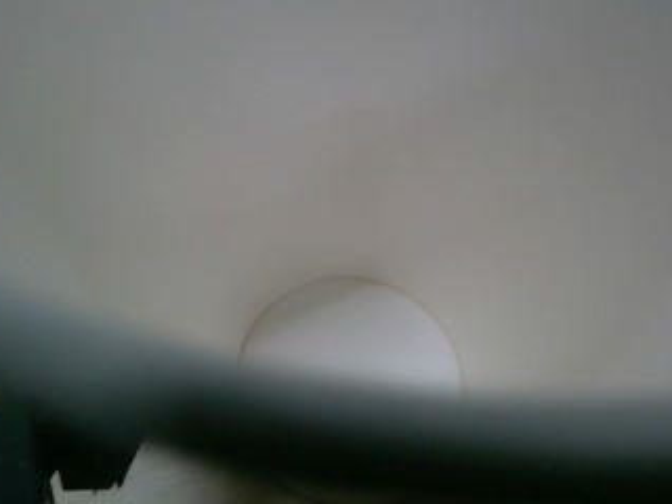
The range from the camera to the surface at (383, 326) is 0.128 meters.
The surface at (313, 318) lies at roughly 0.130 meters from the camera.
Measured in 3D, the distance from the surface at (313, 318) to the surface at (299, 274) is 0.014 meters.
The surface at (99, 463) is at a depth of 0.060 meters.
